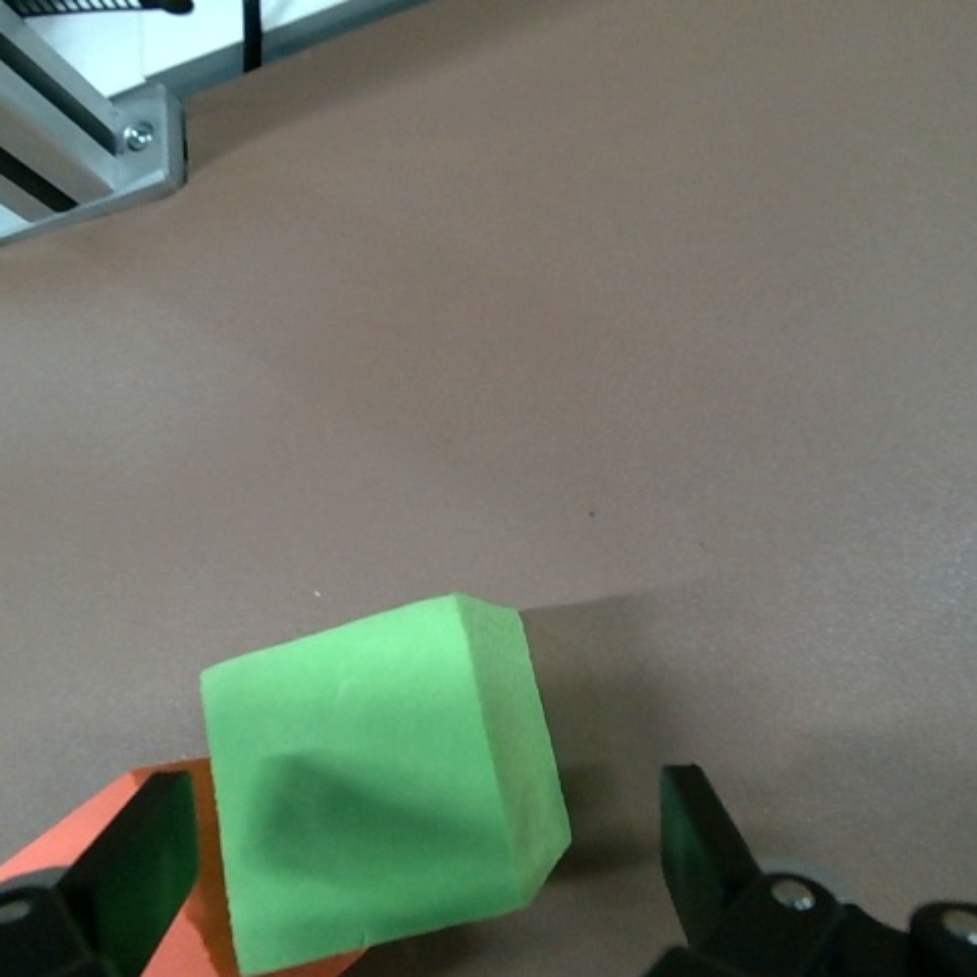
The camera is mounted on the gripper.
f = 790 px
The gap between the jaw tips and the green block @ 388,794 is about 0.6 in.
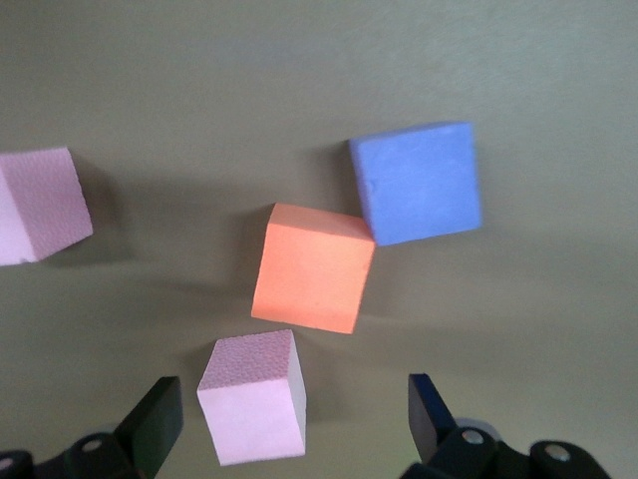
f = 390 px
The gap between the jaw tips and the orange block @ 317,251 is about 3.0 in.
